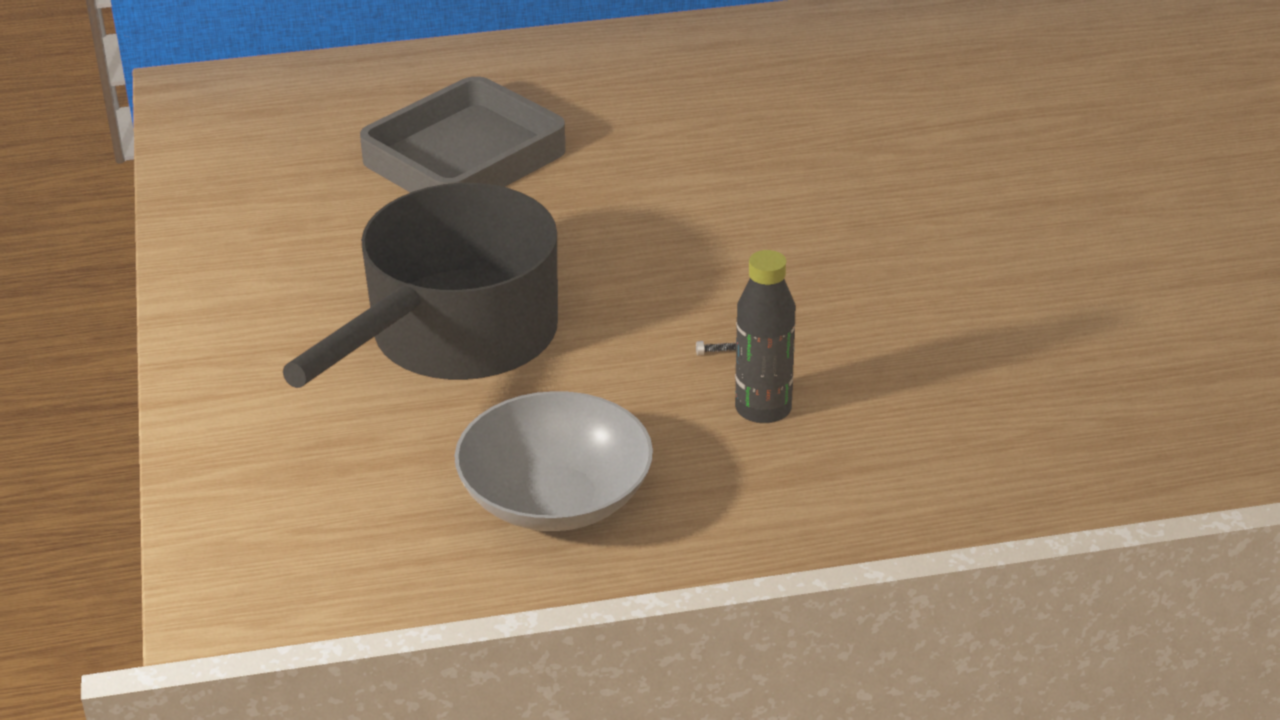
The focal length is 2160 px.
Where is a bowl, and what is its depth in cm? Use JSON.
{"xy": [553, 459], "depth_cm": 177.4}
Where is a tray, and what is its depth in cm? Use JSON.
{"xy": [463, 137], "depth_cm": 218.1}
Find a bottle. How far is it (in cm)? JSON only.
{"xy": [765, 341], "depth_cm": 176.3}
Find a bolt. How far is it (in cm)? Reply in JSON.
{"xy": [714, 347], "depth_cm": 188.8}
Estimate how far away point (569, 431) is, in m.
1.781
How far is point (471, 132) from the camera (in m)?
2.189
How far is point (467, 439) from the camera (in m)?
1.739
